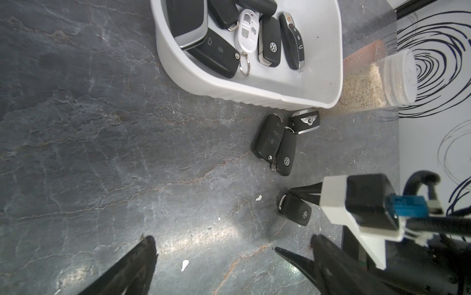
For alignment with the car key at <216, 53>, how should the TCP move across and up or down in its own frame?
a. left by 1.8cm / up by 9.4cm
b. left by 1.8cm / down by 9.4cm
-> a.
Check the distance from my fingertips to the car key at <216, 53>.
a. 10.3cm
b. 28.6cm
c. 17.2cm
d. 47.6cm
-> c.
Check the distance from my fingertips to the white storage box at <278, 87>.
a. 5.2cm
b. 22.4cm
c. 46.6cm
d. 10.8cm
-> b.
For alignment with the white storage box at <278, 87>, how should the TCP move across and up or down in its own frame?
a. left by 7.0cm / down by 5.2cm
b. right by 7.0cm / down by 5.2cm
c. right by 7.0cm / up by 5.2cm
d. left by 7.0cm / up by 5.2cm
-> c.
